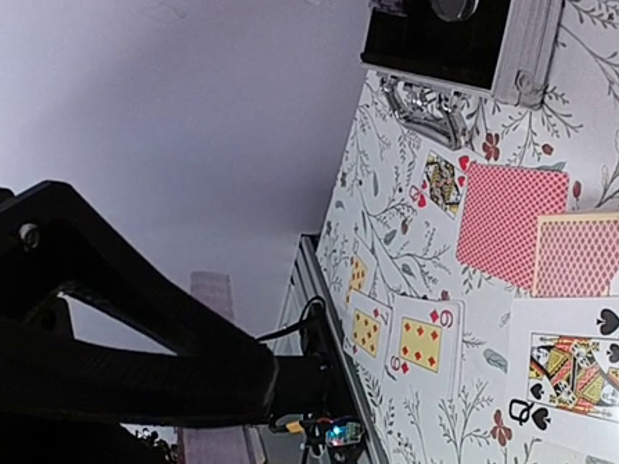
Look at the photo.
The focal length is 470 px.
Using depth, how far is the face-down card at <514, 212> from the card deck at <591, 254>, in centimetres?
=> Best guess: 7.9 cm.
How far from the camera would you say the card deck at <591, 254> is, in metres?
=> It's about 0.168 m away.
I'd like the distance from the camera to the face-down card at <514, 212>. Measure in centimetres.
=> Estimated at 24.4 cm.
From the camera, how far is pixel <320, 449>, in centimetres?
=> Close to 49.1 cm.
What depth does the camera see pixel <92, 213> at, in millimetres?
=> Approximately 107 mm.
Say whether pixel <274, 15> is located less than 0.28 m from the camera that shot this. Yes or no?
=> No.
